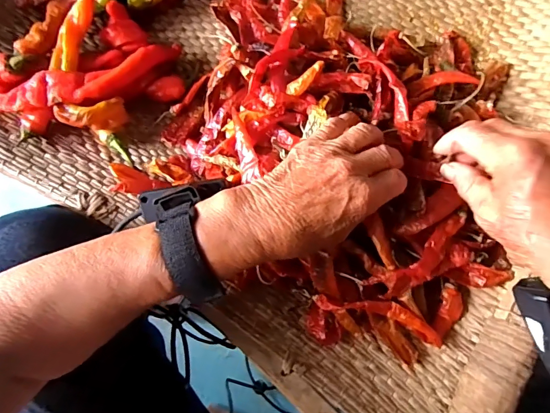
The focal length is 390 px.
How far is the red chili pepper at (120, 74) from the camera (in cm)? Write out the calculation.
Endpoints: (74, 102), (174, 47)
Actual size ≈ 10.9 cm
Size in pixels = √((174 − 74)² + (102 − 47)²) = 114 px
Distance = focal length × actual size / size in pixels = 390 × 10.9 / 114 = 37.3 cm
